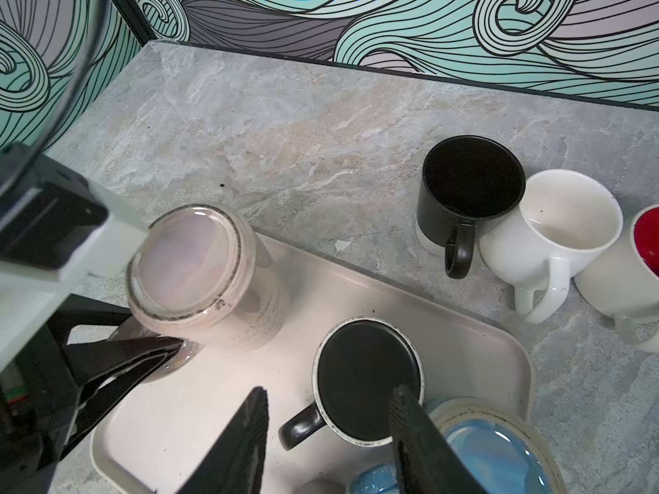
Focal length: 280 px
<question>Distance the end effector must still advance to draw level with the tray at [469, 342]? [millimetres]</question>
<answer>158 millimetres</answer>
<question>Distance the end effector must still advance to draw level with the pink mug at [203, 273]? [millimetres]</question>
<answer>83 millimetres</answer>
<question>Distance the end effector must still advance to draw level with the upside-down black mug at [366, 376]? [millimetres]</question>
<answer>80 millimetres</answer>
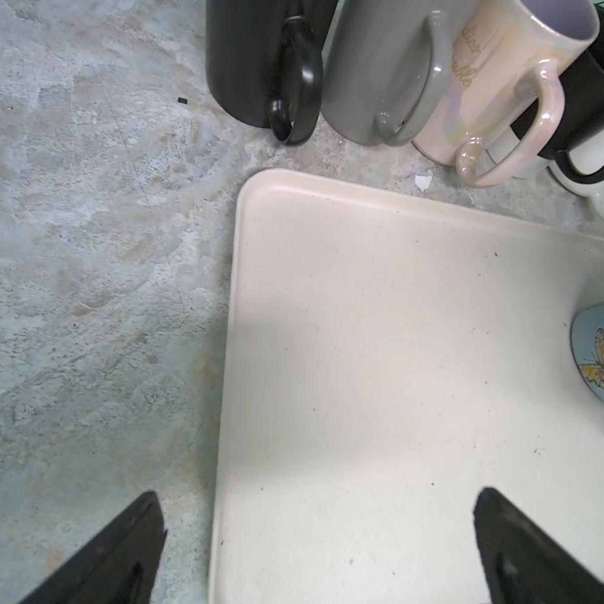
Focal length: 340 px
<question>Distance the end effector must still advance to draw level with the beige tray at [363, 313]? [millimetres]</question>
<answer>151 millimetres</answer>
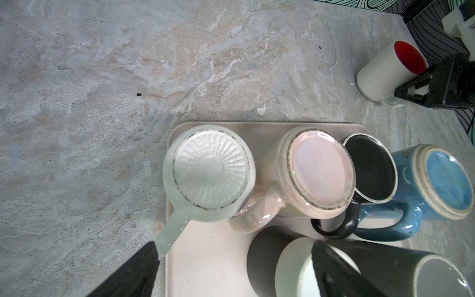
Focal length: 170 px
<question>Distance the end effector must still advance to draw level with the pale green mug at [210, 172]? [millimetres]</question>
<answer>73 millimetres</answer>
